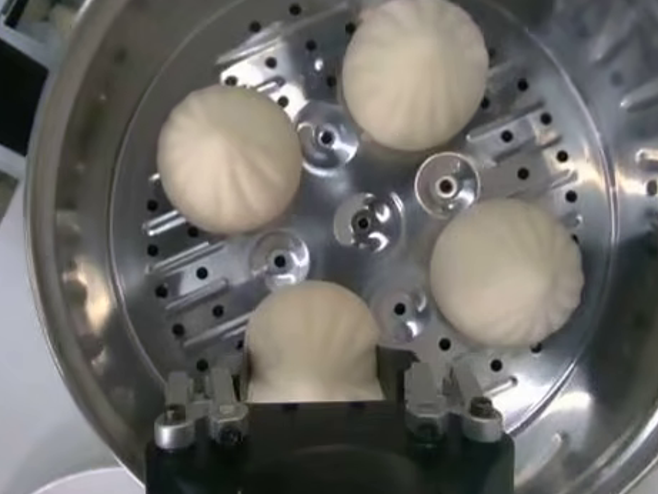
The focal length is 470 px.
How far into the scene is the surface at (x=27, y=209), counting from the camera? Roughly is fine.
7 inches
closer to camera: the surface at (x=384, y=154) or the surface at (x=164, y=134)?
the surface at (x=164, y=134)
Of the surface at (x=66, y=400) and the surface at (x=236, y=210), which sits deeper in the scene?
the surface at (x=66, y=400)
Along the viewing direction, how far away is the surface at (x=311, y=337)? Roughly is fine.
9 inches
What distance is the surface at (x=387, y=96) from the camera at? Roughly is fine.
9 inches
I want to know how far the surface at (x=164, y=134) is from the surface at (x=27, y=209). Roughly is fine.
3 inches
